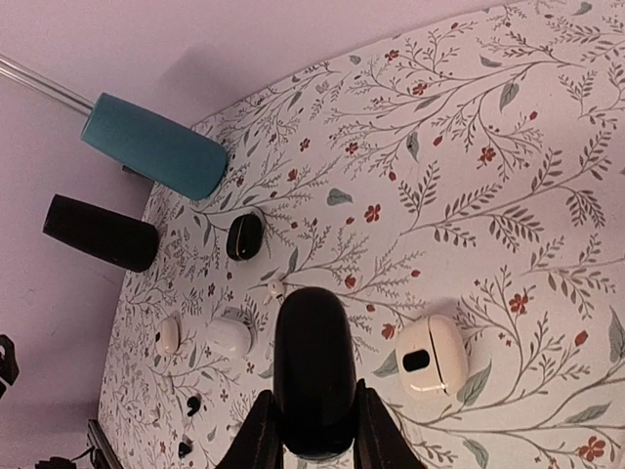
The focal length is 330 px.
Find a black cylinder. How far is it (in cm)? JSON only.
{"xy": [115, 238], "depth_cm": 51.6}
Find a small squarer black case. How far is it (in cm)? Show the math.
Location: (244, 241)
Edge pixels: (241, 260), (249, 213)
Span in pixels = √((249 - 241)² + (260 - 213)²) = 48 px
Physical span ≈ 5.3 cm
Depth = focal length × physical span / span in pixels = 330 × 5.3 / 48 = 36.4 cm
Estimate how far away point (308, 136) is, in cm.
38.0
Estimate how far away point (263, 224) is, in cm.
37.6
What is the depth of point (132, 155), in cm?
39.4
